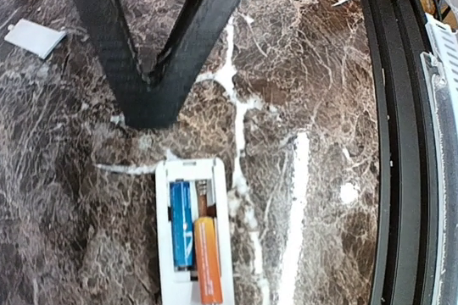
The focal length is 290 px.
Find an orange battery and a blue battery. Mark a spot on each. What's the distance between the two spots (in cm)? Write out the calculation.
Orange battery: at (208, 267), depth ~ 12.9 cm
Blue battery: at (180, 189), depth ~ 14.5 cm
Gap in the image plane ~ 3.8 cm
Depth gap = 14.5 - 12.9 = 1.6 cm
Total distance = sqrt(gap in the image plane**2 + depth gap**2) = sqrt(3.8**2 + 1.6**2) = 4.1 cm
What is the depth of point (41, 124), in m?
0.169
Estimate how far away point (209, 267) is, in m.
0.129
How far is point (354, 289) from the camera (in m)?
0.158
